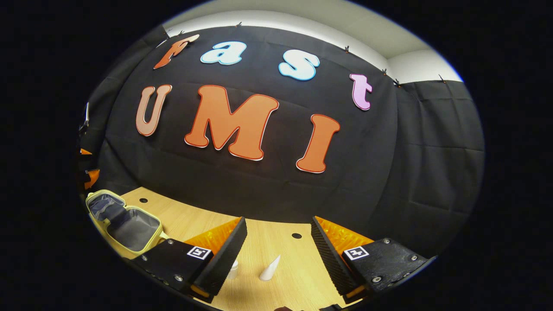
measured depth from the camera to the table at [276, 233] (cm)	60.0
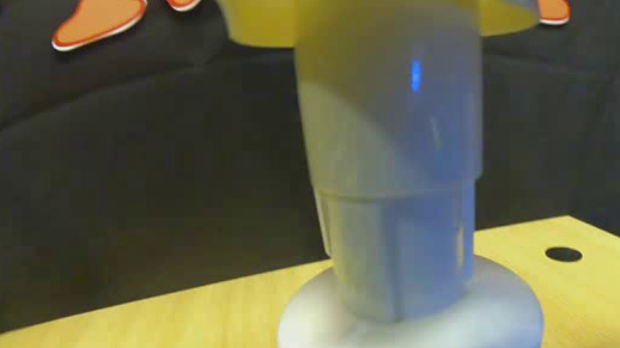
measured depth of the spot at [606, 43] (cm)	50.4
